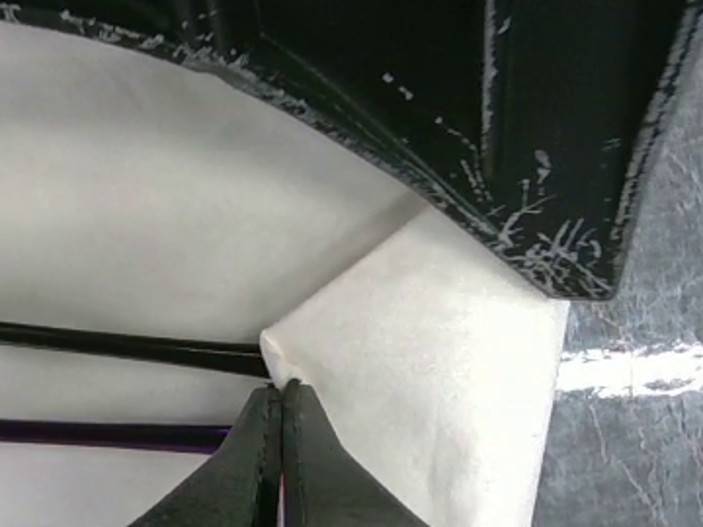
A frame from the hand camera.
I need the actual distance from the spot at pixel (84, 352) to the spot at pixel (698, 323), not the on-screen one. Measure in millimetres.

Roughly 128 millimetres.

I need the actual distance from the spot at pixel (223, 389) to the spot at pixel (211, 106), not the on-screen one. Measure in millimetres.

Roughly 58 millimetres.

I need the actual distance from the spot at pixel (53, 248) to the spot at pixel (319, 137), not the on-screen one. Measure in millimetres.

Roughly 60 millimetres.

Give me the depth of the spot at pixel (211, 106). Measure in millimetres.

The spot at pixel (211, 106) sits about 152 millimetres away.

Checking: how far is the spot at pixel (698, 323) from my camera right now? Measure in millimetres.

Its depth is about 162 millimetres.

